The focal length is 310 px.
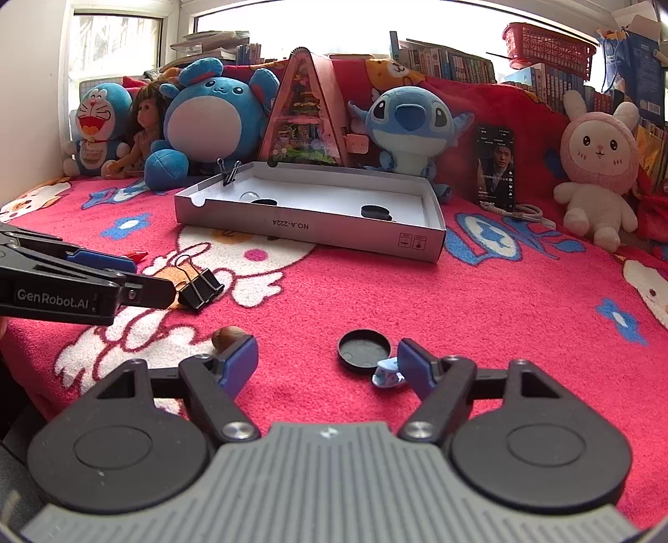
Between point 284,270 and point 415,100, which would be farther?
point 415,100

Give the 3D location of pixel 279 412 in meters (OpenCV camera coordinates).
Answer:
(-0.026, 0.076, 0.147)

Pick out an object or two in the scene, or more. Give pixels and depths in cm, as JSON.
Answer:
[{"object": "brown nut", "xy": [227, 334], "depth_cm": 17.5}, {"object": "flat black lid", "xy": [364, 350], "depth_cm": 18.9}, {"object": "small light-blue clip", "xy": [388, 374], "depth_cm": 15.8}]

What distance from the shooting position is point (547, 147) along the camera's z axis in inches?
18.61

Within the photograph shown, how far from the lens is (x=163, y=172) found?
0.442 metres

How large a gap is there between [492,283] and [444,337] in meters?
0.099

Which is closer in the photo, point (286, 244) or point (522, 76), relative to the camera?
point (286, 244)

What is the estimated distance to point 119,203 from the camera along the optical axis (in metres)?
0.414

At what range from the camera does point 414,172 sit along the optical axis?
47.8cm

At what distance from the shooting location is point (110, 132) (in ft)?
1.829

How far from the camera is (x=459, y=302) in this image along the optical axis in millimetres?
240

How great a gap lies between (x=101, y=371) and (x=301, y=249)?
8.26 inches

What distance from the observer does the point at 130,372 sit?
74mm

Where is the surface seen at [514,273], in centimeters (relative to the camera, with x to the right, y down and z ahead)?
(19.2, 0.8, 28.4)

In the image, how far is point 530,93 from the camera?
432 millimetres

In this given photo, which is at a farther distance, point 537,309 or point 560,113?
point 560,113

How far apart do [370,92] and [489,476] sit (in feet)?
2.059

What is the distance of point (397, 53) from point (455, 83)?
13.5cm
